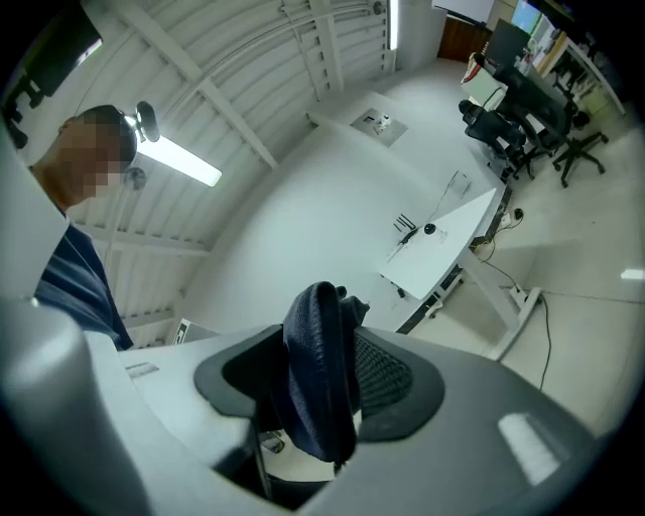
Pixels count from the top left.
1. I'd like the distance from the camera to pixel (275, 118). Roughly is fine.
1.5 m
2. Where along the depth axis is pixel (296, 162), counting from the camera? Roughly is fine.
1.9 m
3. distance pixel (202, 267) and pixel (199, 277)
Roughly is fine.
0.2 m
